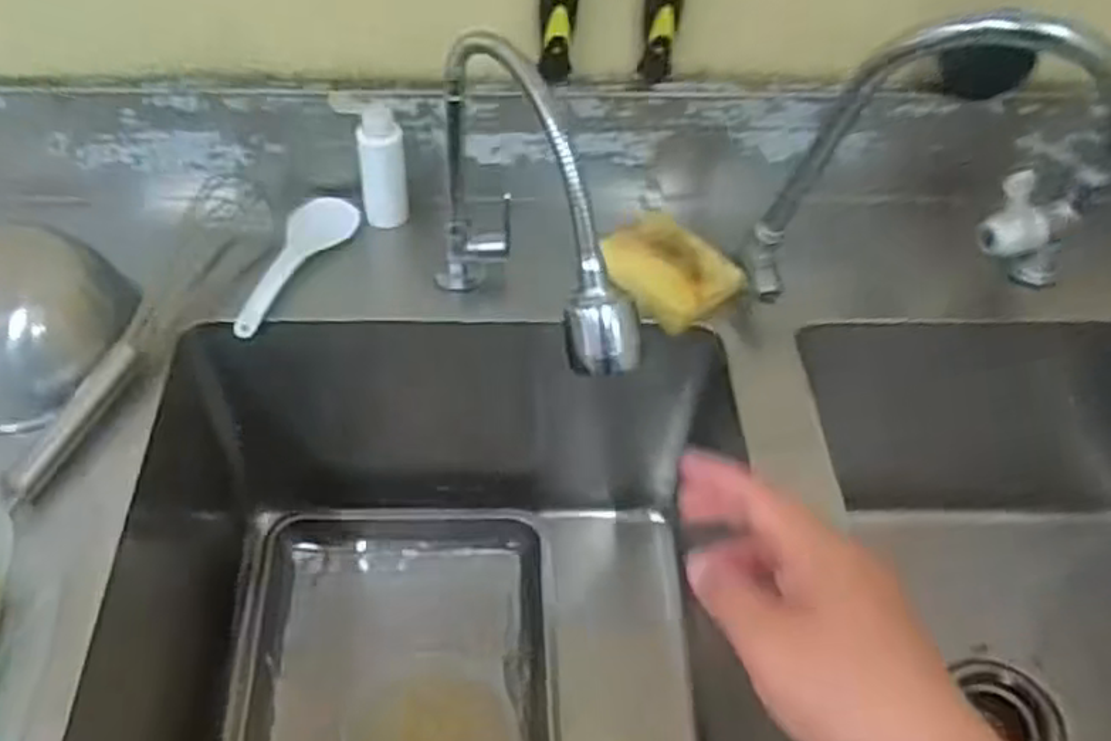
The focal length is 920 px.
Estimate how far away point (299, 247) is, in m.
0.814
